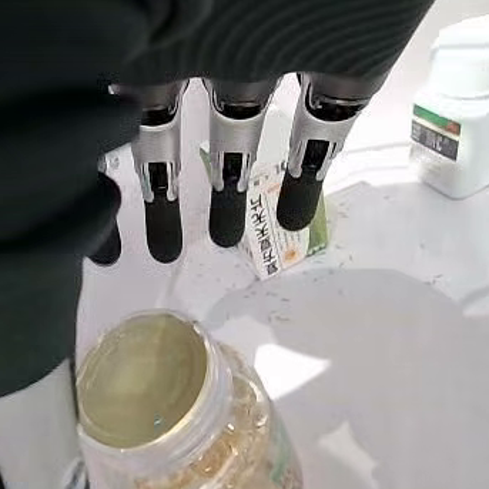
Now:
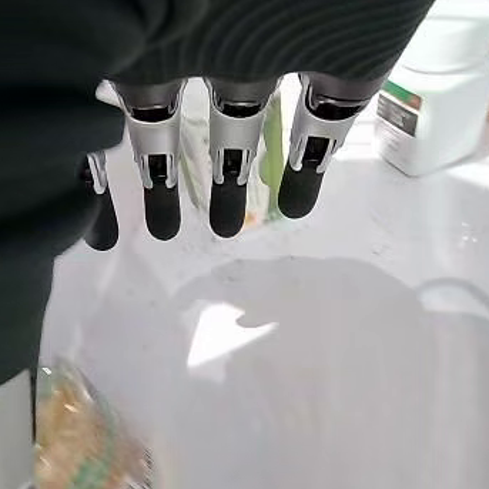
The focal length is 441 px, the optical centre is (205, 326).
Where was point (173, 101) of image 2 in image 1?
on the gripper
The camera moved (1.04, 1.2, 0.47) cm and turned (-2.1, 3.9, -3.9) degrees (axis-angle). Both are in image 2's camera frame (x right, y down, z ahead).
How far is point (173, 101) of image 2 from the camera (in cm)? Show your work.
Match in image 1: it moves with the camera, so can't triangulate
Depth by eye ≈ 11.7 cm
